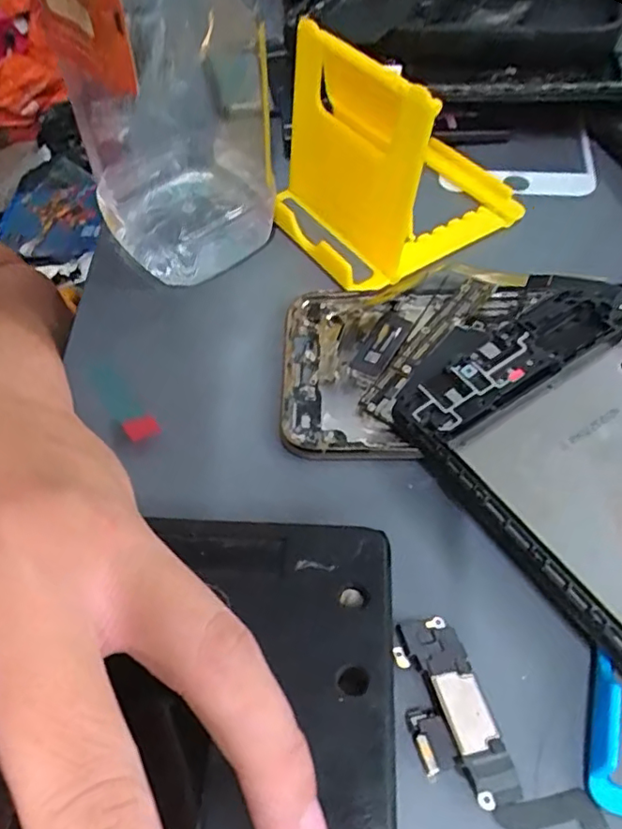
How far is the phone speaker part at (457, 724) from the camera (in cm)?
13.9
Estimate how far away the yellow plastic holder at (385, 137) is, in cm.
21.6
